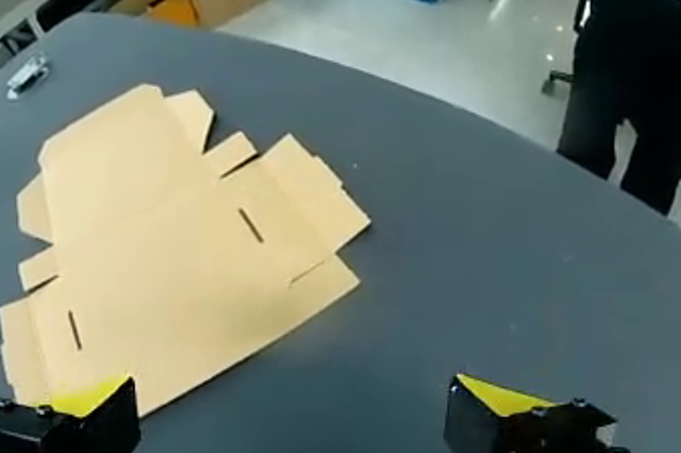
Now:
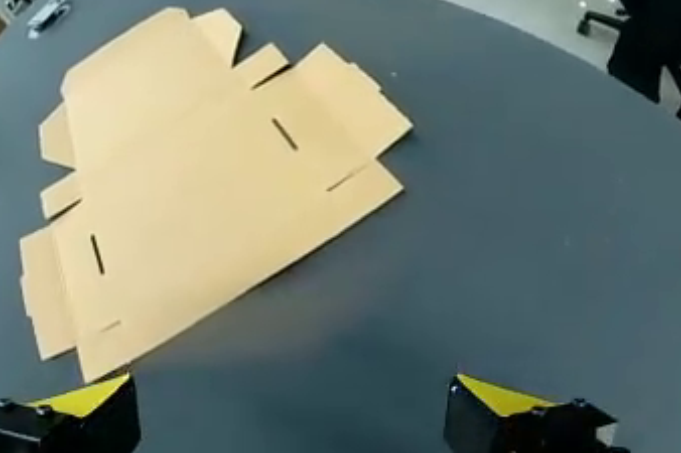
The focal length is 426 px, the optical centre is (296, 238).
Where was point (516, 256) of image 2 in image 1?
[464, 343]
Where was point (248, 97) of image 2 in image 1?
[217, 185]
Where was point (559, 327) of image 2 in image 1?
hidden
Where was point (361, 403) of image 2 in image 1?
out of view
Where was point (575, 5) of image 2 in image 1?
[541, 61]
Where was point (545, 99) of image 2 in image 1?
[497, 188]
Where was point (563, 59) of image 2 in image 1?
[514, 142]
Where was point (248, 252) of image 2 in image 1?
[216, 338]
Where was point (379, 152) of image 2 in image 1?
[339, 246]
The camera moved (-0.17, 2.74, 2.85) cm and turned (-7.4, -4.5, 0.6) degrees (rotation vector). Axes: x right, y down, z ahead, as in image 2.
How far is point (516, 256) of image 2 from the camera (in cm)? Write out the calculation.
In image 1: (464, 343)
Lens distortion: too large to triangulate
Depth ~ 27.0 cm
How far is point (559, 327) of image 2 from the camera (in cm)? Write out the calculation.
In image 1: hidden, so can't triangulate
Depth ~ 24.3 cm
